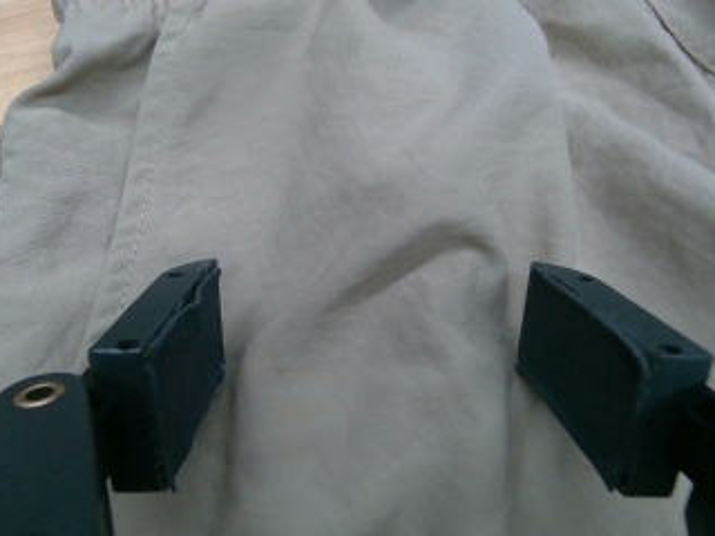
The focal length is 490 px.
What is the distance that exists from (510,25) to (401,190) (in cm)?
8.2

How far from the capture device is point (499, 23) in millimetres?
157

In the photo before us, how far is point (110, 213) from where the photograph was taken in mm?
110

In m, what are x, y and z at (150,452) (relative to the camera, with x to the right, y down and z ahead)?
(-0.029, 0.026, 0.065)

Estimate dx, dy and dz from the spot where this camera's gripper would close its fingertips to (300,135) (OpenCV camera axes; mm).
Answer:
(-17, -41, 13)

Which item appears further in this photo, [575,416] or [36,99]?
[36,99]

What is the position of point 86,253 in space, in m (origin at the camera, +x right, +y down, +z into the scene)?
(-0.060, -0.003, 0.102)

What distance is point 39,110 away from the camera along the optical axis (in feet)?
0.424

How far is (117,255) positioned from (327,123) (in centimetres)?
6.2

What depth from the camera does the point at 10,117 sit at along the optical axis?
127 millimetres

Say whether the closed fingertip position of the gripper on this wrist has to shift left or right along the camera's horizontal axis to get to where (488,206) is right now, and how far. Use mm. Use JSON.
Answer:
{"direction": "right", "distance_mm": 28}

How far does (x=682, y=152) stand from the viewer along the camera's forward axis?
0.130 metres

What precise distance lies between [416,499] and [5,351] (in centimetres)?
8.2

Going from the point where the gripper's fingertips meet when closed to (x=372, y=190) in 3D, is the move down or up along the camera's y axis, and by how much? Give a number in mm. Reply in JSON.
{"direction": "up", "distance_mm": 24}

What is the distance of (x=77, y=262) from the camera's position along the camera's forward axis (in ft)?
0.328

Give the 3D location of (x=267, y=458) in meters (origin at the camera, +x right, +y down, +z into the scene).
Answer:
(-0.016, 0.034, 0.086)

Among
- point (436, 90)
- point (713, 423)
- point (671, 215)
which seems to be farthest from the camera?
point (436, 90)

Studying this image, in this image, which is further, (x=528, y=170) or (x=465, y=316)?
(x=528, y=170)

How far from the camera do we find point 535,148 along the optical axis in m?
0.126

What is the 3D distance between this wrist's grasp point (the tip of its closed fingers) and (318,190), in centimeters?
2.8

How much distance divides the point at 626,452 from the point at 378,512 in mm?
40

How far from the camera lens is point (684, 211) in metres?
0.113

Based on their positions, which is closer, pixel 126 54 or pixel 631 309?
pixel 631 309

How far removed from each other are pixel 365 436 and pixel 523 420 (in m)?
0.030

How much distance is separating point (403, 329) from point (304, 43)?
0.098 m

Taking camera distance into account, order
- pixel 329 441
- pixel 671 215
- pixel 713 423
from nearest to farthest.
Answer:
pixel 713 423 < pixel 329 441 < pixel 671 215

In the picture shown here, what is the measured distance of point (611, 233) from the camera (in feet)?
0.382
